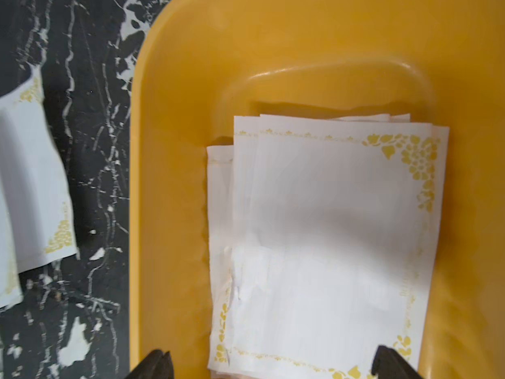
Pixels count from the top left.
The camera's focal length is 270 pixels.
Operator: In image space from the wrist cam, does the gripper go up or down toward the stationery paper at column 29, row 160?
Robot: Needs to go up.
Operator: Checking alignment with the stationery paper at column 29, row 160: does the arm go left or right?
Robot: I'd say left.
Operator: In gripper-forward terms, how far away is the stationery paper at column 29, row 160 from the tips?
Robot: Approx. 148 millimetres.
